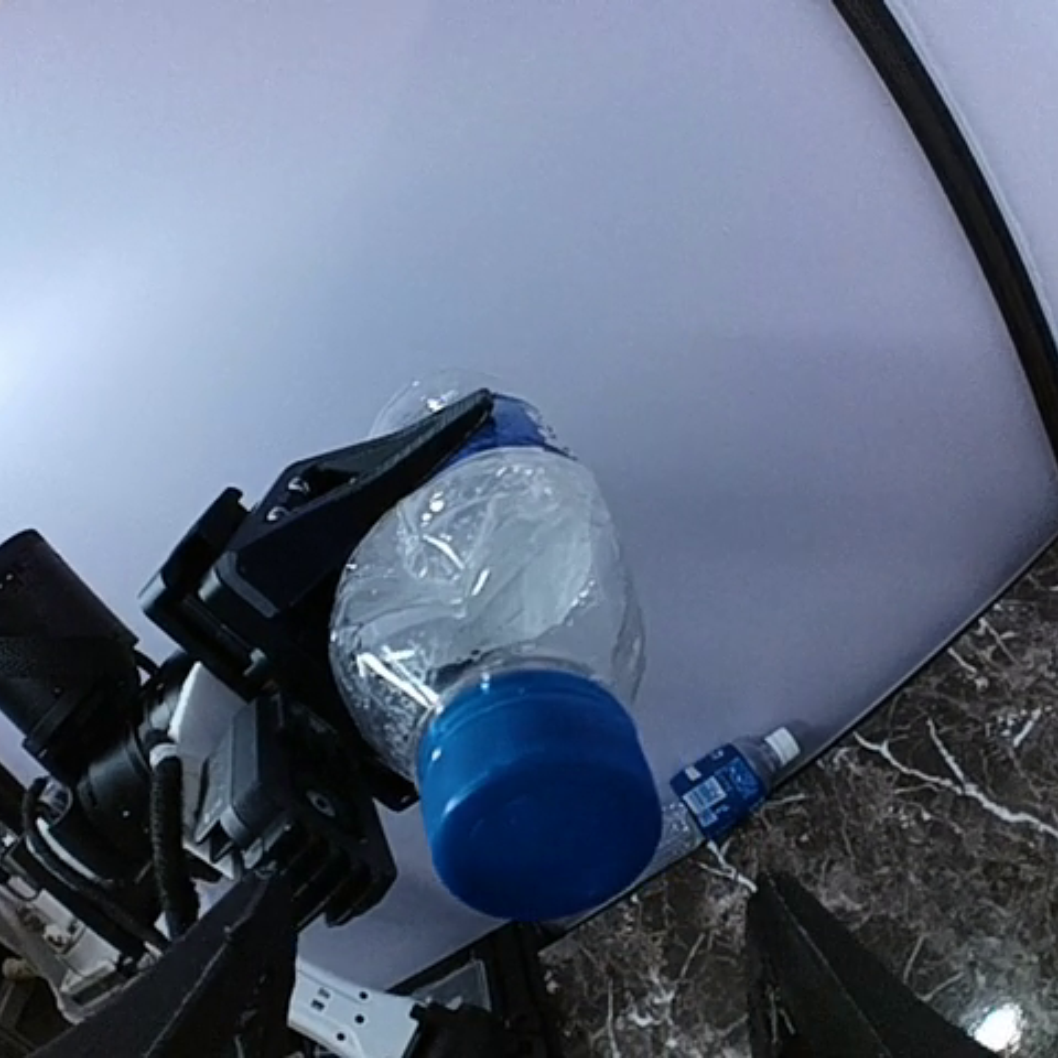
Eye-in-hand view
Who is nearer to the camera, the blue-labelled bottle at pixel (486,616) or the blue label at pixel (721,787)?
the blue-labelled bottle
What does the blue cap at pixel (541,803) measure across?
roughly 28 mm
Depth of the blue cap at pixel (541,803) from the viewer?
roughly 84 mm
